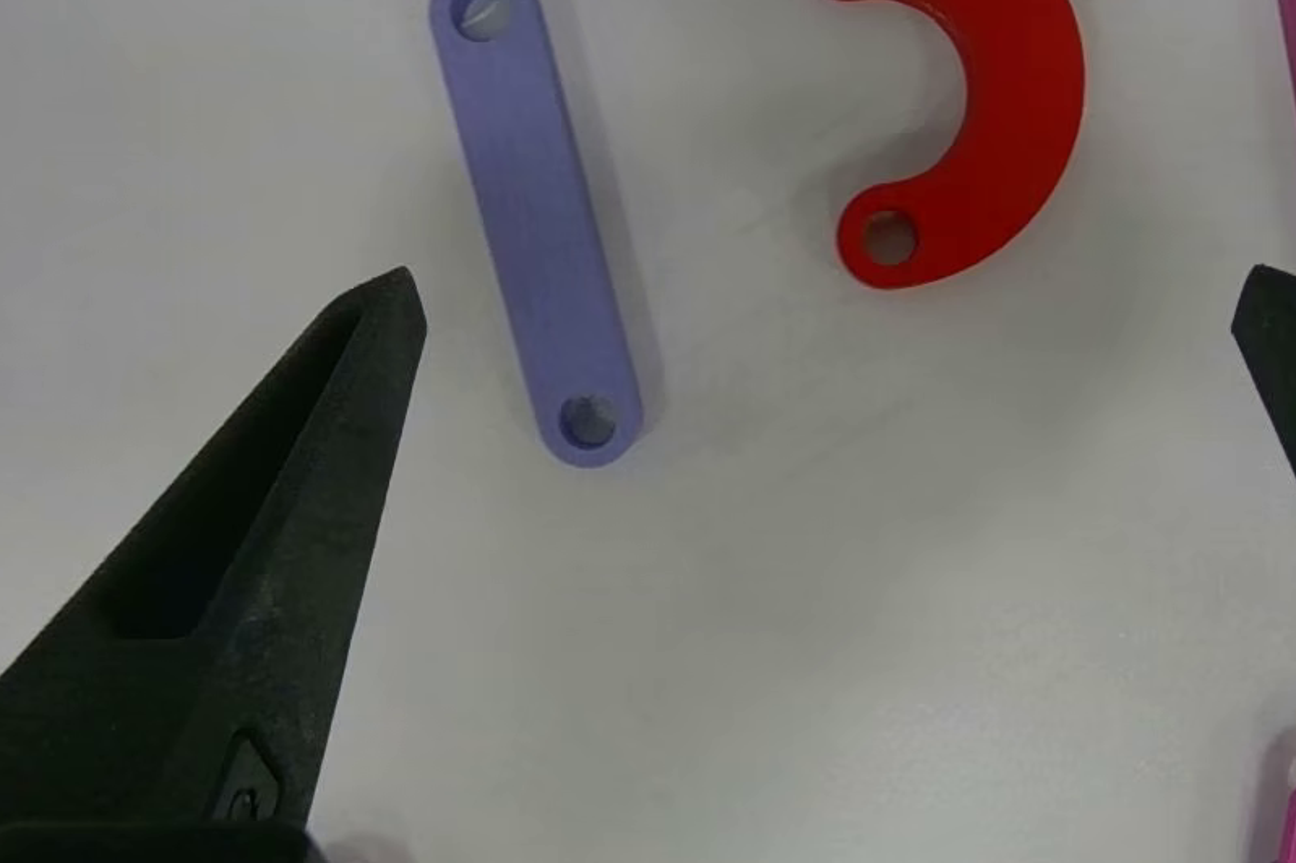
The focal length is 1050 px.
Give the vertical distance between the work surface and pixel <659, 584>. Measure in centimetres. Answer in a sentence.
It's 0.0 cm up.
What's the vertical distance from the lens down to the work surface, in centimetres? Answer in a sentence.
It's 18.6 cm up.
